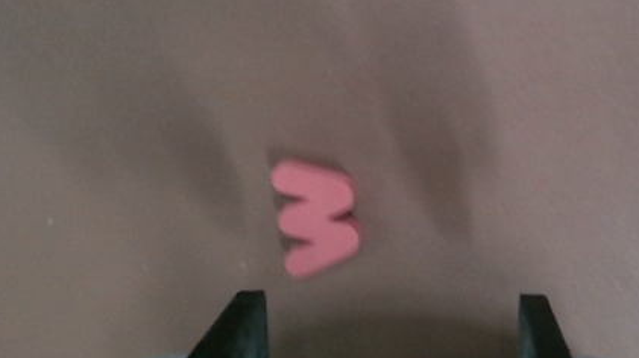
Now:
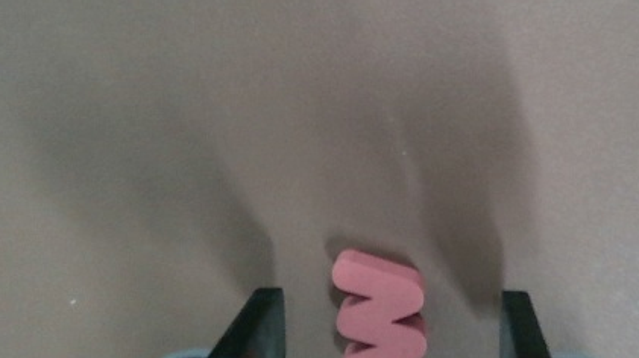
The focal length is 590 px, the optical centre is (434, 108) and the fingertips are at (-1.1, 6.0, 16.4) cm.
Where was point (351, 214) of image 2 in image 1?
[290, 130]
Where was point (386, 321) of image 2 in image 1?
[321, 220]
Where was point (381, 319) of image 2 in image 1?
[317, 218]
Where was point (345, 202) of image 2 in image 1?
[285, 122]
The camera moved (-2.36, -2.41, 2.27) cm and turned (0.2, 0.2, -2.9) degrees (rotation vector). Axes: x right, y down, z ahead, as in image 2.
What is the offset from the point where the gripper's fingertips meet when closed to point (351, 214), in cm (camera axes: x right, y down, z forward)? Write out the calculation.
Match in image 1: (290, 130)
Lens distortion: small
With the camera's turn undone = (290, 130) rotated by (-0.2, -0.2, 2.9) degrees = (287, 125)
Disparity in y = 125 - 214 = -89 px
Pixels from centre = 125 - 108 = 17 px
Depth = (focal length · move down - pixels from centre · move ahead) / disparity = (590 · (-2.41) - 17 · 2.27) / (-89) = (-1421.9 - 38.59) / (-89) = -1460.49 / (-89) = 16.4 cm
Right of the camera = (x - centre x) · depth / focal length = (351 - 434) · 16.4 / 590 = -2.3 cm
Down from the camera = (y - centre y) · depth / focal length = (214 - 108) · 16.4 / 590 = 2.9 cm
Offset = (right, down, depth) - fingertips = (-2.3, 2.9, 16.4) - (-1.1, 6.0, 16.4) = (-1.2, -3.1, 0.0) cm
If I closed now, would that point be between the fingertips? no
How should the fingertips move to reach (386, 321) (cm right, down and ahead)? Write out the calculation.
Match in image 1: (321, 220)
Lens distortion: small
With the camera's turn undone = (321, 220) rotated by (-0.2, -0.2, 2.9) degrees = (313, 216)
Disparity in y = 216 - 321 = -105 px
Pixels from centre = 216 - 108 = 108 px
Depth = (focal length · move down - pixels from centre · move ahead) / disparity = (590 · (-2.41) - 108 · 2.27) / (-105) = (-1421.9 - 245.16) / (-105) = -1667.06 / (-105) = 15.9 cm
Right of the camera = (x - centre x) · depth / focal length = (386 - 434) · 15.9 / 590 = -1.3 cm
Down from the camera = (y - centre y) · depth / focal length = (321 - 108) · 15.9 / 590 = 5.7 cm
Offset = (right, down, depth) - fingertips = (-1.3, 5.7, 15.9) - (-1.1, 6.0, 16.4) = (-0.2, -0.3, -0.5) cm
If I closed now, would that point be between the fingertips? yes
